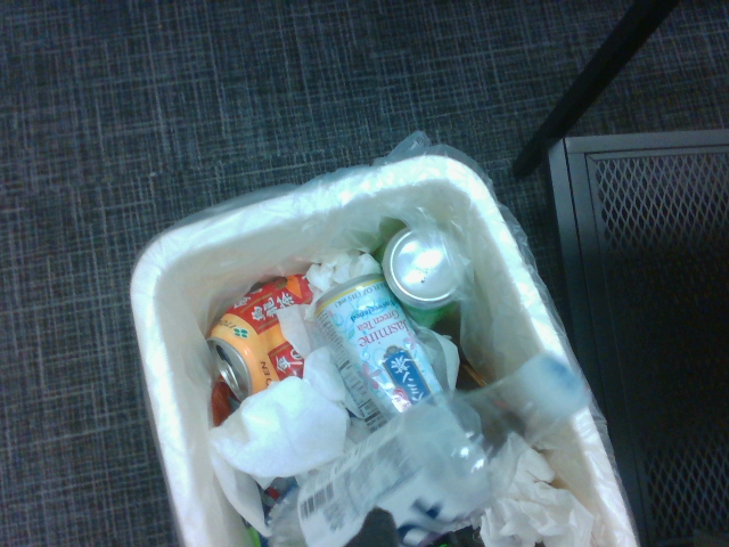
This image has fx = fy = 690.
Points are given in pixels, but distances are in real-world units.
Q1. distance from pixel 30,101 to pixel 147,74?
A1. Roughly 17 cm.

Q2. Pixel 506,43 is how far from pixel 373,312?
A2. Roughly 66 cm in a straight line.

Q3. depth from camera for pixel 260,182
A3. 100 cm from the camera.

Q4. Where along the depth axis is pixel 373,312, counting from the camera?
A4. About 57 cm from the camera.

